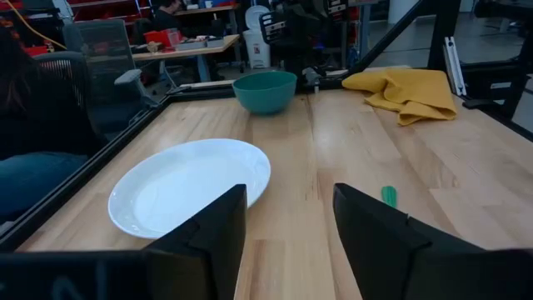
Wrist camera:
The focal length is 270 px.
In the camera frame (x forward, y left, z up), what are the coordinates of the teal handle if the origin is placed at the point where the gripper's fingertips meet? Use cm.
24.5, -14.7, -3.1

